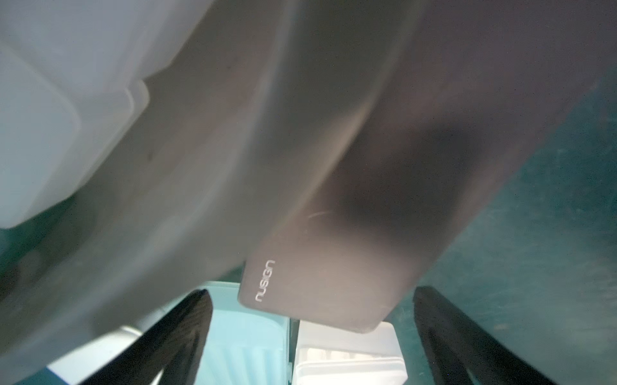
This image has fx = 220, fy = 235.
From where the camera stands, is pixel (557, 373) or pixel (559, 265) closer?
pixel (559, 265)
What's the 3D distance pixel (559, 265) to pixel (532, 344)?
8.2 cm
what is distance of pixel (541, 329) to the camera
14.6 cm
